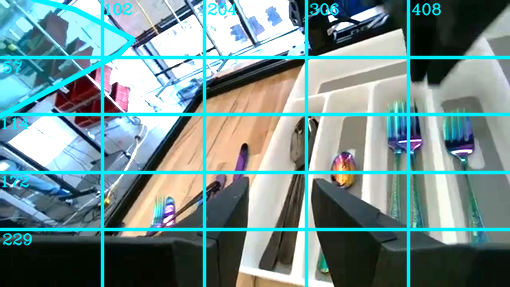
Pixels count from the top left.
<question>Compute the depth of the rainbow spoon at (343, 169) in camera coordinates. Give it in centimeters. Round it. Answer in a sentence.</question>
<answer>The rainbow spoon at (343, 169) sits about 29 centimeters away.</answer>
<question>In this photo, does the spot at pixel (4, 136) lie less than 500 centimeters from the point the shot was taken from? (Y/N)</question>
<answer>Y</answer>
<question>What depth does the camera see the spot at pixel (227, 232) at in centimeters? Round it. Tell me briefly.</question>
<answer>7 centimeters or so.</answer>
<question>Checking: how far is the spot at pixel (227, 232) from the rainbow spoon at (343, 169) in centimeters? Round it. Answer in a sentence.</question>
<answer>I'd say 25 centimeters.</answer>
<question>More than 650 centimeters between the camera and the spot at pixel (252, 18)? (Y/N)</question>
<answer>N</answer>
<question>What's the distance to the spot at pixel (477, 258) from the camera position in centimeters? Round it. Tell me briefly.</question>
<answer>Estimated at 3 centimeters.</answer>
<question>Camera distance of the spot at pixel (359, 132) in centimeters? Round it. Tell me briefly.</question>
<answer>About 34 centimeters from the camera.</answer>
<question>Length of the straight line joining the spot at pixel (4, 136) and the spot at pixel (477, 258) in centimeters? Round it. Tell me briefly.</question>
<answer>Roughly 283 centimeters in a straight line.</answer>
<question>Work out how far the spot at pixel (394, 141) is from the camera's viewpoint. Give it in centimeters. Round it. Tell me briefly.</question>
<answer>Depth: 29 centimeters.</answer>
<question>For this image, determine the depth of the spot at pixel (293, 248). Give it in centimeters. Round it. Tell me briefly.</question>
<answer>About 26 centimeters from the camera.</answer>
